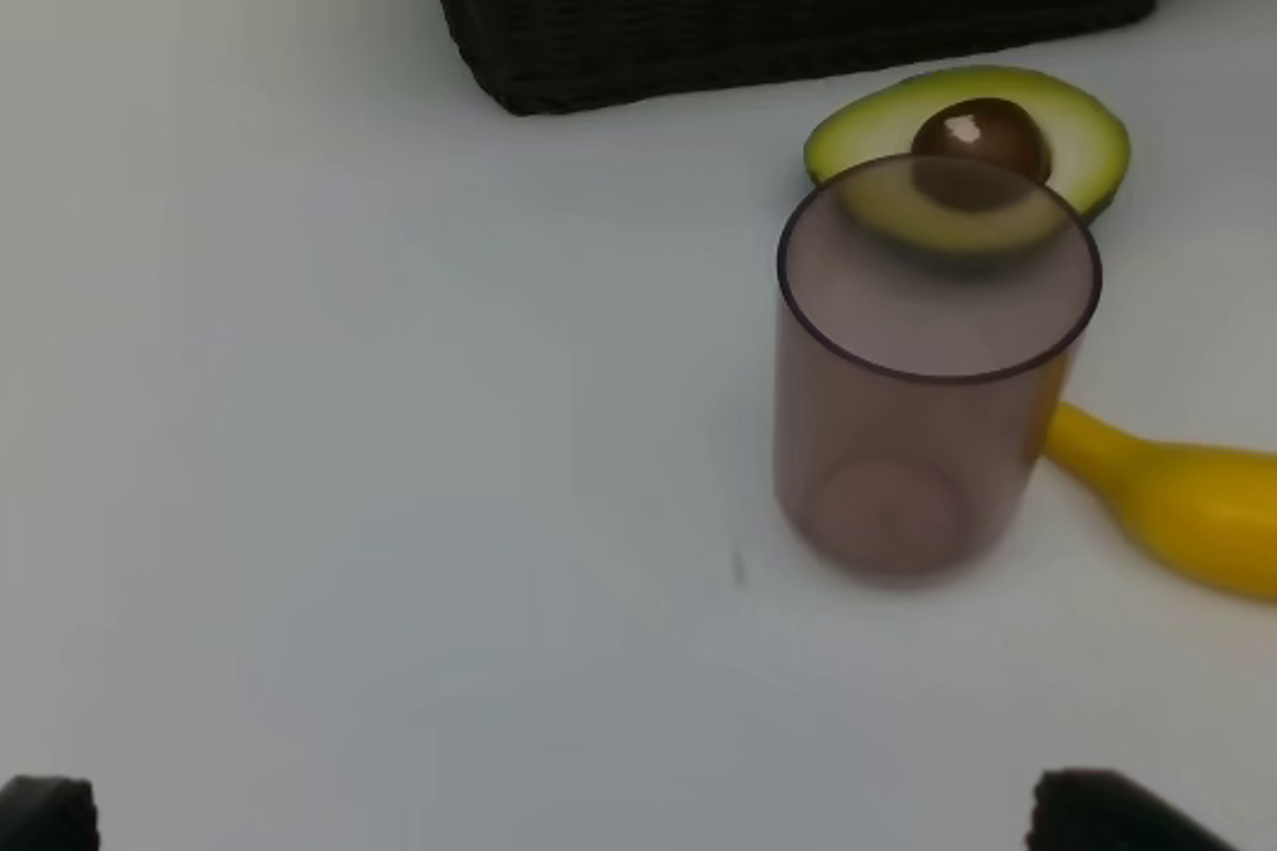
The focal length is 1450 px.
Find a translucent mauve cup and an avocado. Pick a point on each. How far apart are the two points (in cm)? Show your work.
Translucent mauve cup: pixel (933, 321), depth ≈ 34.4 cm
Avocado: pixel (1024, 123), depth ≈ 41.3 cm
Offset in the image plane ≈ 7.7 cm
Depth offset = 41.3 − 34.4 = 6.9 cm
Total distance = √(offset in the image plane² + depth offset²) = √(7.7² + 6.9²) = 10.3 cm
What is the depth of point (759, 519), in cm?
38.6
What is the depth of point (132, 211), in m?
0.465
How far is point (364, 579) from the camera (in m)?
0.382
